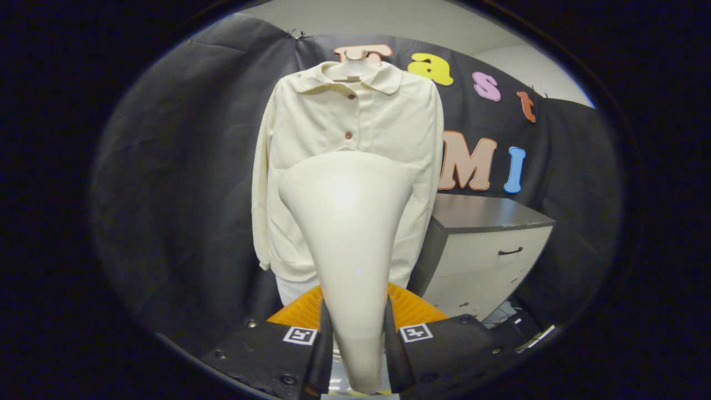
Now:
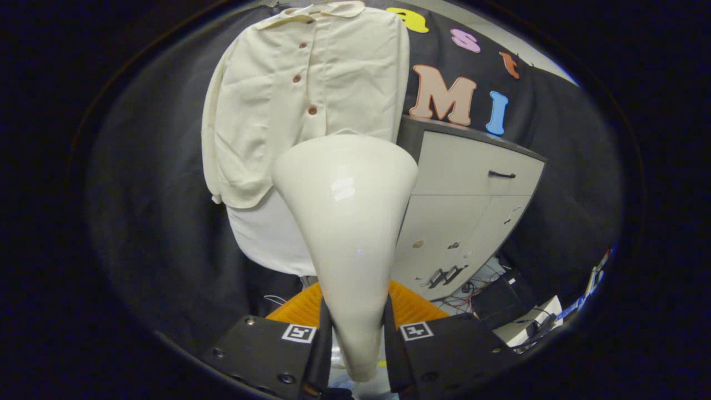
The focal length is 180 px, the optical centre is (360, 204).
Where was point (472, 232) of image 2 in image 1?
[481, 294]
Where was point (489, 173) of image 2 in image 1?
[498, 253]
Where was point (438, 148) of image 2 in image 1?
[459, 243]
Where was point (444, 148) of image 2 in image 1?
[463, 242]
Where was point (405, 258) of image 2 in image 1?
hidden
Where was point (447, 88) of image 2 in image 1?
[470, 153]
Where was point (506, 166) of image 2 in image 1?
[514, 243]
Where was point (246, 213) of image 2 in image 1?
[295, 284]
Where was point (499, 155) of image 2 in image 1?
[508, 236]
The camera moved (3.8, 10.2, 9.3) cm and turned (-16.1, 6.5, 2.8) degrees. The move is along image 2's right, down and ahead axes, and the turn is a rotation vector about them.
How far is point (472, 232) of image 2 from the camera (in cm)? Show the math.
Match in image 1: (481, 294)
Lens distortion: too large to triangulate
Depth ≈ 46.1 cm
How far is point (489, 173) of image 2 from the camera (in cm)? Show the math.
Match in image 1: (498, 253)
Lens distortion: too large to triangulate
Depth ≈ 33.0 cm
